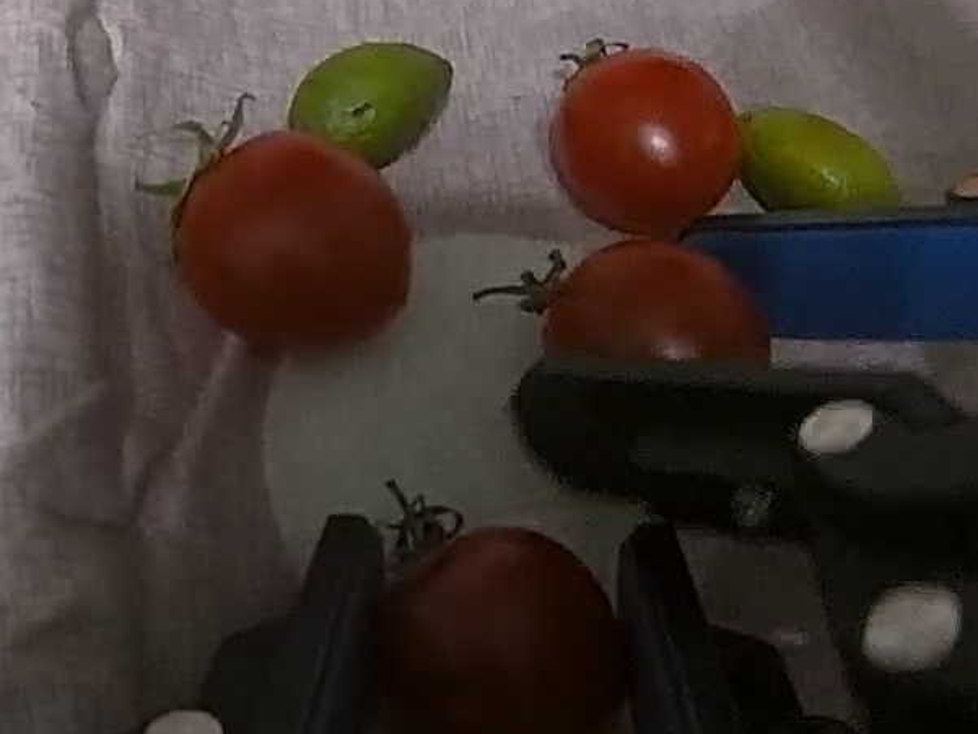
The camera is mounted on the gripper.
the dark red tomato at (285, 241) measured width: 30 millimetres.
the dark red tomato at (285, 241) depth from viewpoint: 125 millimetres.
the dark red tomato at (285, 241) / the green fruit at (376, 93) distance: 35 millimetres.
